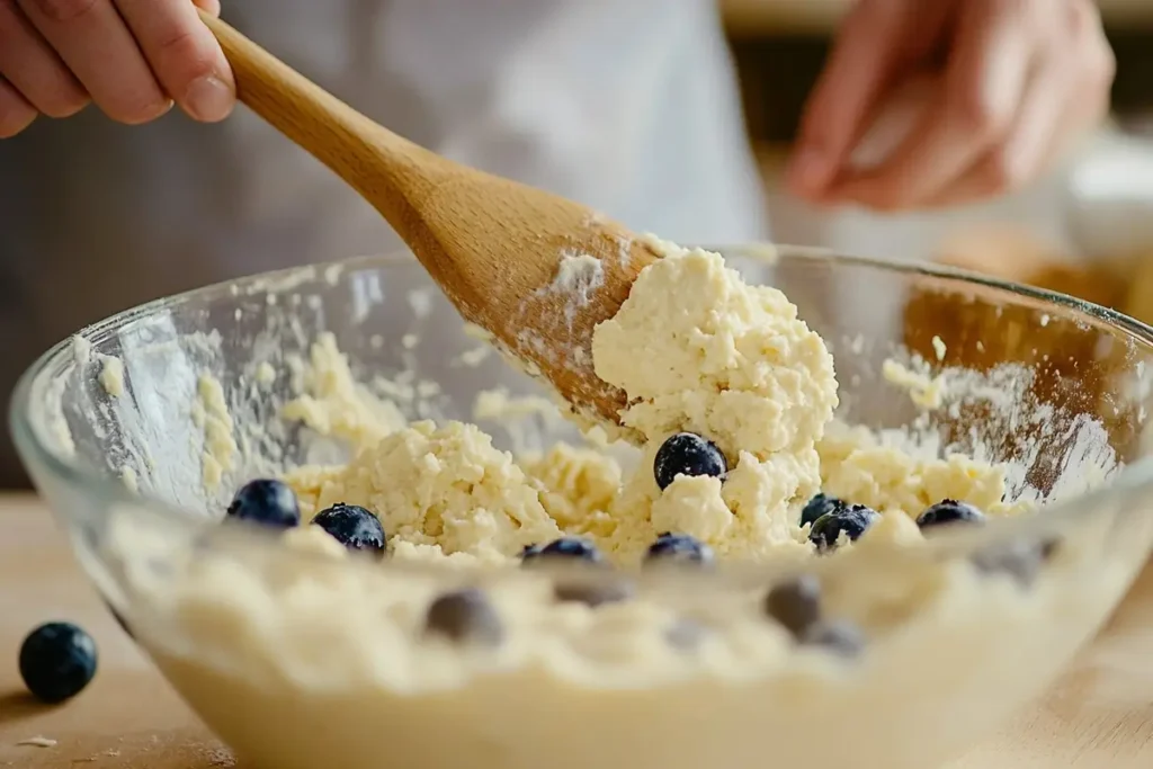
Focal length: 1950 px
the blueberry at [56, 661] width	0.016 m.
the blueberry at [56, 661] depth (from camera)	0.413 m.
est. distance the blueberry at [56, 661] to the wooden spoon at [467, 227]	0.127 m.
